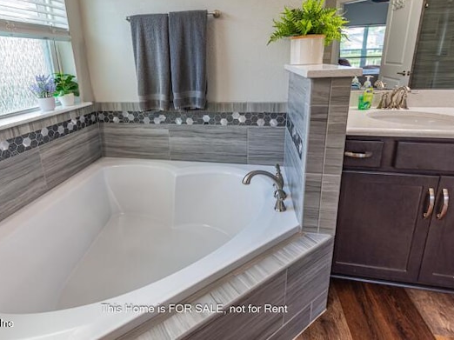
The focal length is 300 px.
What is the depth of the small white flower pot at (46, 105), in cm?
176.0
